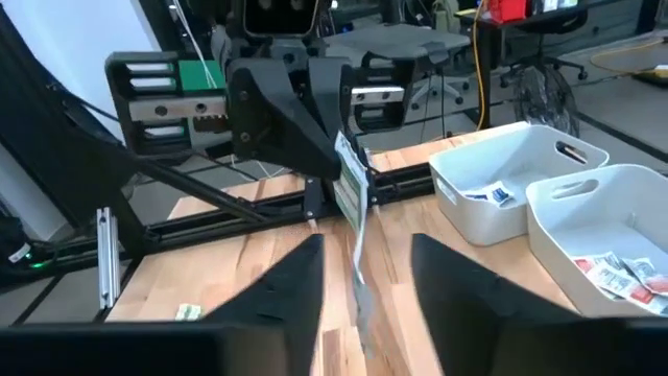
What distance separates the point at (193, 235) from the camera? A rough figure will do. Roughly 23in.
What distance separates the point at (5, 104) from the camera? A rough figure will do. Roughly 17in.
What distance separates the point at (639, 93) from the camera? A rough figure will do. Roughly 98in.
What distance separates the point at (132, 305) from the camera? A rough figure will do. Roughly 19in.
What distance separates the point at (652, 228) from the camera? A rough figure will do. Roughly 15in.
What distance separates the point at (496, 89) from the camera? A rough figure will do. Roughly 115in.
